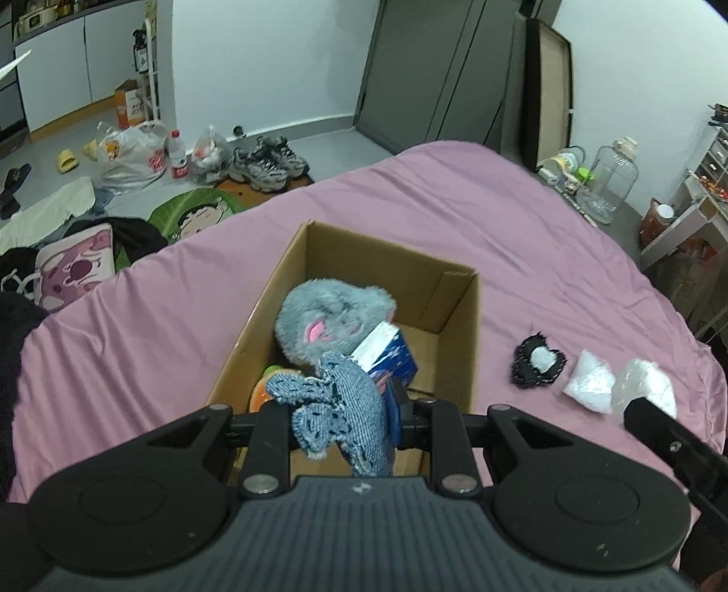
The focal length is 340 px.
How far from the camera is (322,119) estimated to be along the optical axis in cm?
143.0

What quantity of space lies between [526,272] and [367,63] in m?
1.440

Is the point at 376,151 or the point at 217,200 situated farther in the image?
the point at 376,151

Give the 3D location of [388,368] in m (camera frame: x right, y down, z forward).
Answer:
(0.020, 0.045, 0.238)

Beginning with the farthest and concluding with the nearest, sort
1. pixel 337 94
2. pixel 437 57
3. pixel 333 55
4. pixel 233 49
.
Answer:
pixel 337 94 → pixel 333 55 → pixel 437 57 → pixel 233 49

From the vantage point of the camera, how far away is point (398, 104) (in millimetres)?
1343

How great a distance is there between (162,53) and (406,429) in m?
1.381

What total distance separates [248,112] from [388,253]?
1.244 metres

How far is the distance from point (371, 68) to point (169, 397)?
1636mm

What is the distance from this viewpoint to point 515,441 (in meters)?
0.074

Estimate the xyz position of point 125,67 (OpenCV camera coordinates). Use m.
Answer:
(-1.449, -1.468, 1.307)

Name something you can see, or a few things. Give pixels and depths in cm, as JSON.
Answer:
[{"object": "blue denim cloth", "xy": [337, 410], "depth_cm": 11.0}, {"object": "blue packet", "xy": [391, 360], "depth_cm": 23.8}, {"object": "grey plush toy", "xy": [332, 319], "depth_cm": 26.2}, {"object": "bottle", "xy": [179, 155], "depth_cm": 101.7}, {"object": "open cardboard box", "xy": [460, 328], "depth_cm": 27.1}, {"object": "pink bed", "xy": [410, 205], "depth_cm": 46.1}]

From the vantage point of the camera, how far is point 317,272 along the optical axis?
1.018 ft

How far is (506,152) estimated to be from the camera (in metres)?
0.711

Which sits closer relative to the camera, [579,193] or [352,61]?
[579,193]

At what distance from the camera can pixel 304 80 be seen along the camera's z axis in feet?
3.957

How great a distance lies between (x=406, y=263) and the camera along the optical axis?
28.1 centimetres

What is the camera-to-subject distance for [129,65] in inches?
51.42
